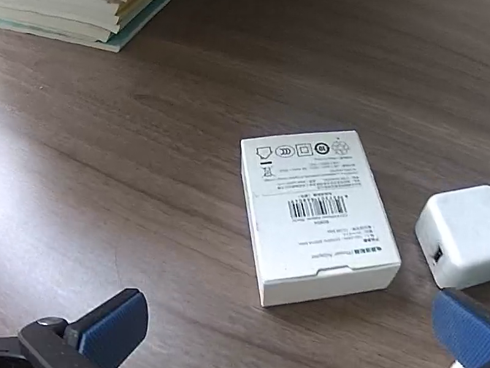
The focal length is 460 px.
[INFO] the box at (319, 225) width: 5.9 centimetres.
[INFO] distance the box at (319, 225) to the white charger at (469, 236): 6.7 centimetres.
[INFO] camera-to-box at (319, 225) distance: 19.3 centimetres.
